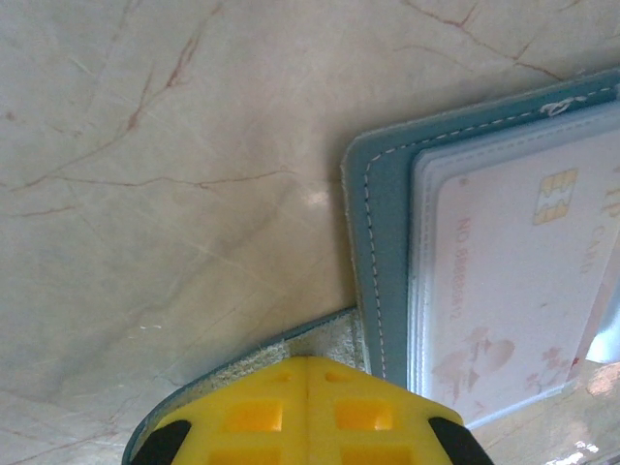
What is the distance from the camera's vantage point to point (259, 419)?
7.2 cm

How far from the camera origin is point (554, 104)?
0.072 metres

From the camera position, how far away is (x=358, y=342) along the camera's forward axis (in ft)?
0.301

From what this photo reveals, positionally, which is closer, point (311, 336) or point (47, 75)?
point (47, 75)

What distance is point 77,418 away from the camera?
0.264 ft

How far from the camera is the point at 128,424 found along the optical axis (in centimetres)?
8.6

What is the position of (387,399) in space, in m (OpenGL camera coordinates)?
(0.015, -0.031, -0.070)

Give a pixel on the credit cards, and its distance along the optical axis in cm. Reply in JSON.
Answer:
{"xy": [513, 281], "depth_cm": 8.6}

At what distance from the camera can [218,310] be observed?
78mm

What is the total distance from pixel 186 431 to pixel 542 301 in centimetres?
8.6

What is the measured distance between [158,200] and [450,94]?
0.056 metres

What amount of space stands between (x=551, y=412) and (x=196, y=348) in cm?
15.6

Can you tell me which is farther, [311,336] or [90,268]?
[311,336]

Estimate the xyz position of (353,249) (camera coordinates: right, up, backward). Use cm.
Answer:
(1.0, -0.3, -7.8)

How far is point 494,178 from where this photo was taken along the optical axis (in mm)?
71

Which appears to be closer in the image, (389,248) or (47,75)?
(47,75)

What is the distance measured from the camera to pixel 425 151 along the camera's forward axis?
0.067 m

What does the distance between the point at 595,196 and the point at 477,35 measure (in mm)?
44
